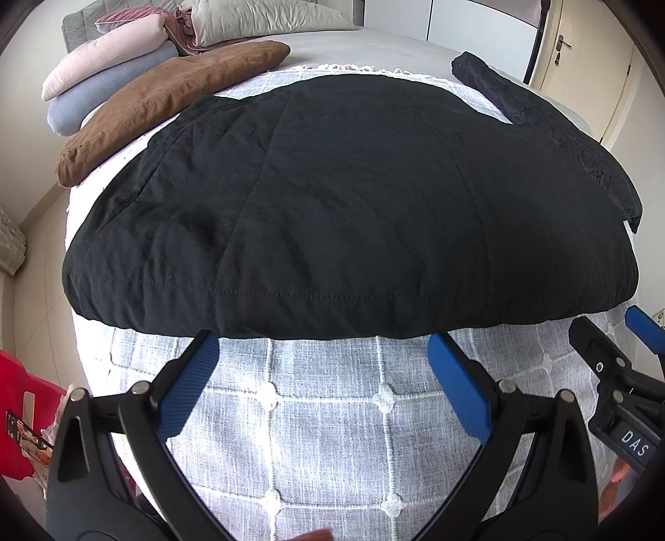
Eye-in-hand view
What distance separates pixel x=362, y=294 from the camera in cm? 12.0 cm.
What's the distance from my viewpoint to pixel x=306, y=457 in cm? 11.3 cm.
Tell me the distance from the viewpoint to pixel x=236, y=53. Answer in cm. 41.6 cm.
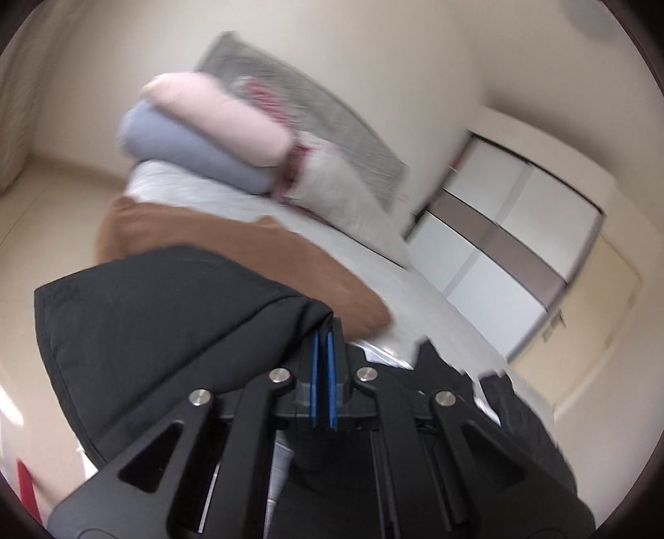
What distance separates pixel x=200, y=219 from the camera in cm? 37.0 cm.
What's the distance from my viewpoint to pixel x=208, y=185 in cm? 71.8 cm.
Tell me the distance from the viewpoint to pixel x=487, y=77. Answer in cm. 166.2 cm.
